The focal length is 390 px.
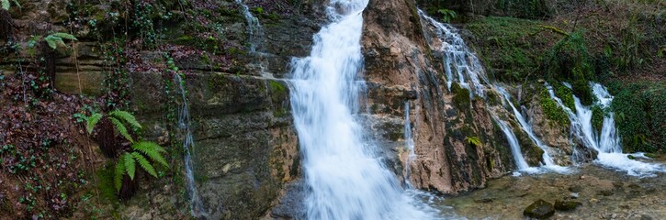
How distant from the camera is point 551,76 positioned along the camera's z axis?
42.9 ft

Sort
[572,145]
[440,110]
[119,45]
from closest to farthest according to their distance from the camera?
[119,45] → [440,110] → [572,145]

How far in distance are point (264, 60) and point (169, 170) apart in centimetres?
383

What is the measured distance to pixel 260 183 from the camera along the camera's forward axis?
658 cm

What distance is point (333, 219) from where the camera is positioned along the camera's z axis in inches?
275

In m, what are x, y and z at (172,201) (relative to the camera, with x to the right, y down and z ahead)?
(-2.31, 1.31, 5.64)

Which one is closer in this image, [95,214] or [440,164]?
[95,214]

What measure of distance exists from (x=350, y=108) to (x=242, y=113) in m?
2.83

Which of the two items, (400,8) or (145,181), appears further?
(400,8)

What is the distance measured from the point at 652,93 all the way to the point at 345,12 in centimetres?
1031

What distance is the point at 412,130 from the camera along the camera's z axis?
29.5 feet

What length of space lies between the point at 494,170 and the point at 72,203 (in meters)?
8.29

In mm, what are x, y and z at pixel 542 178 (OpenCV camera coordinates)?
(4772, 1559, 8945)

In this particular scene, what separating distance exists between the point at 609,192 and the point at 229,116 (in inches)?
294

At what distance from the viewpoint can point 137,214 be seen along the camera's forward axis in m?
5.27

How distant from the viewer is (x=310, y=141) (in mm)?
7879

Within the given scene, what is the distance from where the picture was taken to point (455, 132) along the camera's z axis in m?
8.98

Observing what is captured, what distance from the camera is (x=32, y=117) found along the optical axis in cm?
491

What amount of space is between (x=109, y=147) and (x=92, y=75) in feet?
3.75

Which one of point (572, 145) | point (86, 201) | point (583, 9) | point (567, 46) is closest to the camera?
point (86, 201)

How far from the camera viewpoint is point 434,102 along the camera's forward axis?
925 centimetres

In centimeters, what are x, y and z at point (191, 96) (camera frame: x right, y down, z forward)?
(-221, -21, 613)

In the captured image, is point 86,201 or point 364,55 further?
point 364,55
